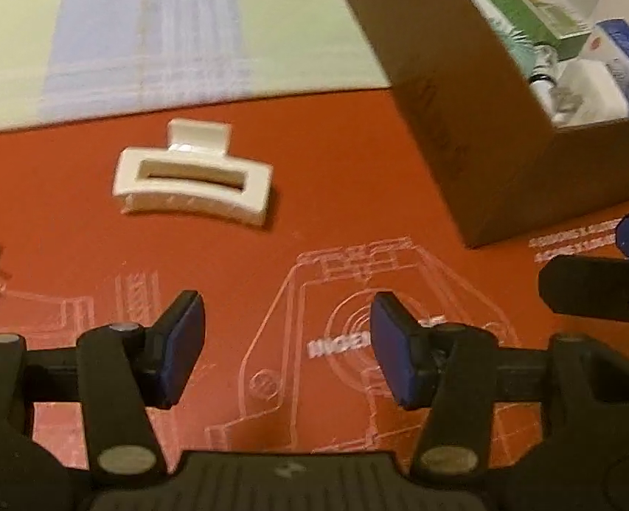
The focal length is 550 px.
Q1. Taking depth into account, what's the distance between the surface at [452, 143] and the surface at [270, 82], in centimeters? No need to be exact. Answer in JSON.
A1. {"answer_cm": 13}

Q2. Camera distance of the surface at [381, 402], in centimeters? No need to be exact. Answer in JSON.
A2. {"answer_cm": 28}

Q3. Calculate the distance from the surface at [395, 145] to the surface at [165, 60]. (Unit: centimeters) No need to be exact. Answer in JSON.
A3. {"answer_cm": 17}

